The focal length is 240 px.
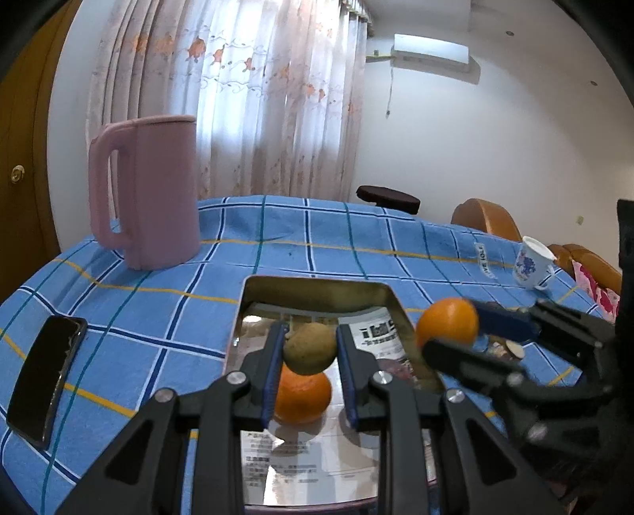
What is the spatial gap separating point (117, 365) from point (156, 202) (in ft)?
0.692

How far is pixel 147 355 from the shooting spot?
0.173 metres

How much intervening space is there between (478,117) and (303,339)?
9.222 feet

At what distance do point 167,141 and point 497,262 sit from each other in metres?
0.671

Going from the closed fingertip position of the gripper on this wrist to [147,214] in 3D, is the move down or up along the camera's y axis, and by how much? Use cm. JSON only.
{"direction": "up", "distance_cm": 11.0}

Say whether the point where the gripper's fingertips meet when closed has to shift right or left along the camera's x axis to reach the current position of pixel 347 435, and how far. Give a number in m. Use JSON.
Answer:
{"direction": "right", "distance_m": 0.027}

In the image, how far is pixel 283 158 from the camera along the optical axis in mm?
1387

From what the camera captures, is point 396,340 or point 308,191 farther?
point 308,191

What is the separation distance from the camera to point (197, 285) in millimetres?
277

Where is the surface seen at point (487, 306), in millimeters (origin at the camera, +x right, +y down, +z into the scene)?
(106, 21, 116)

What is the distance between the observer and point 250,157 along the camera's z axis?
1.203m

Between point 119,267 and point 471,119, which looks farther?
point 471,119

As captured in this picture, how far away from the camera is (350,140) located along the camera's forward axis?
7.102 feet

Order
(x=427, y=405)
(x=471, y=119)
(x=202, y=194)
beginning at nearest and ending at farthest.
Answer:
1. (x=427, y=405)
2. (x=202, y=194)
3. (x=471, y=119)

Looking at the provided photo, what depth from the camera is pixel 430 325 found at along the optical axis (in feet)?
0.358

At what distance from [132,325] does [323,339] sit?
212 mm

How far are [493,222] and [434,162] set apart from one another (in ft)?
4.217

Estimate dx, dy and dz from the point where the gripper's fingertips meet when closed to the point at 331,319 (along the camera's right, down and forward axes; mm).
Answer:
(23, 17, 124)

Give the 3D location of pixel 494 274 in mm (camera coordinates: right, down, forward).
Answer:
(405, 8, 421)

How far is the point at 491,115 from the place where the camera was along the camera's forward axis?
1.555 m

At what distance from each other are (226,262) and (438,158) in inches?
99.64

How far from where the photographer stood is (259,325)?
0.233 m

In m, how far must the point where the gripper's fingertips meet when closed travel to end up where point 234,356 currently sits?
0.088

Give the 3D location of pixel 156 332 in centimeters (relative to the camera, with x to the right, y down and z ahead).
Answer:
(-15.1, 6.0, 19.8)

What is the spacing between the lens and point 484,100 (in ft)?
4.972

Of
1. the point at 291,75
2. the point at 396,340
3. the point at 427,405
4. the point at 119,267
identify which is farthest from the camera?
the point at 291,75

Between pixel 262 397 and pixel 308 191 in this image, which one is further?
pixel 308 191
